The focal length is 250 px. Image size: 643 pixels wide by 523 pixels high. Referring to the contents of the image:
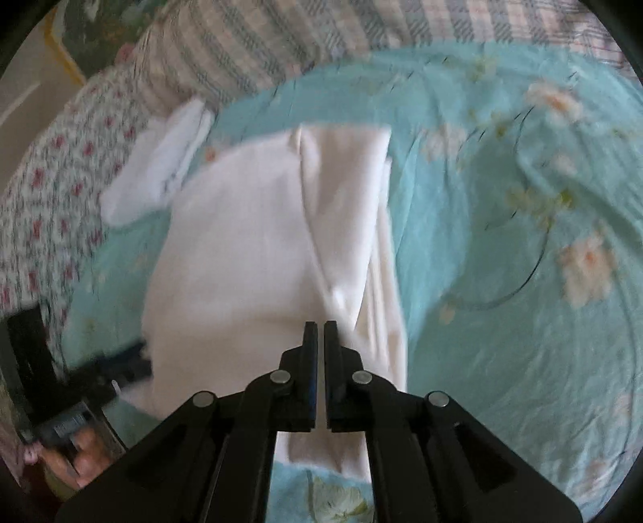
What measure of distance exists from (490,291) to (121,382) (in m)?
0.279

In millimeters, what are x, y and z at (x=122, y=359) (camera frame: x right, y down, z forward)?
(-181, 87, 162)

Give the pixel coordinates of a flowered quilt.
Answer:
(40, 201)

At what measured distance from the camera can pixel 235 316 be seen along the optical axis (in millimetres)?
156

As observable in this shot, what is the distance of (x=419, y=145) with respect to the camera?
235 mm

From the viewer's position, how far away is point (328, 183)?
182 millimetres

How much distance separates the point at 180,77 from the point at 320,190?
0.575m

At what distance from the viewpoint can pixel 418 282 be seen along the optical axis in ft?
0.543

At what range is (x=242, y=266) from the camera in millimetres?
175

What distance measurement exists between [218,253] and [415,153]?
0.721 ft

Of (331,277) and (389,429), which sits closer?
(389,429)

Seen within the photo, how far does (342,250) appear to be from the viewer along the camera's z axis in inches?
5.86

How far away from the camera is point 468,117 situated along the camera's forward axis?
0.219 meters

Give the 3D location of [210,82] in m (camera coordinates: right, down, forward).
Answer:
(-0.256, -0.428, 0.423)

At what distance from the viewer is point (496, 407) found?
3.56 inches

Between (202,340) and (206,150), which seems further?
(206,150)

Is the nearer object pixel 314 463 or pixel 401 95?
pixel 314 463

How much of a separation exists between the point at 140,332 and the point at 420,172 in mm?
389

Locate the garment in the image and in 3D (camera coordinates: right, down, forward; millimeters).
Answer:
(241, 261), at (-58, -3, 178)
